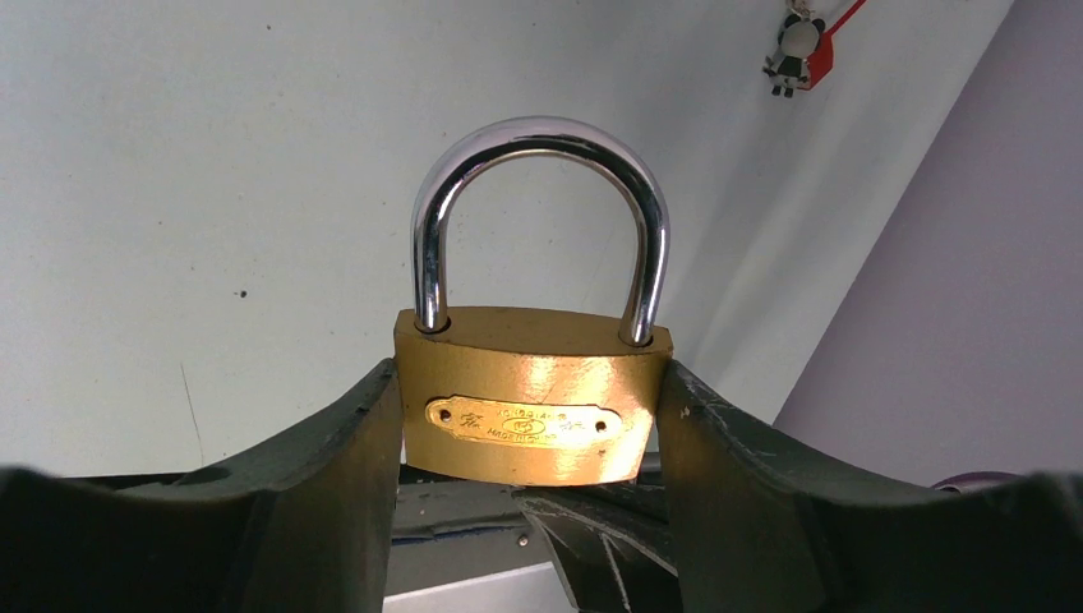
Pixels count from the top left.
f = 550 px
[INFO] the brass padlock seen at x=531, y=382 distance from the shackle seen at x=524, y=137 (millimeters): 56
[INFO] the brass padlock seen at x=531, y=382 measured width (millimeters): 56
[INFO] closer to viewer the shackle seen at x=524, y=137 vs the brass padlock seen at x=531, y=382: shackle
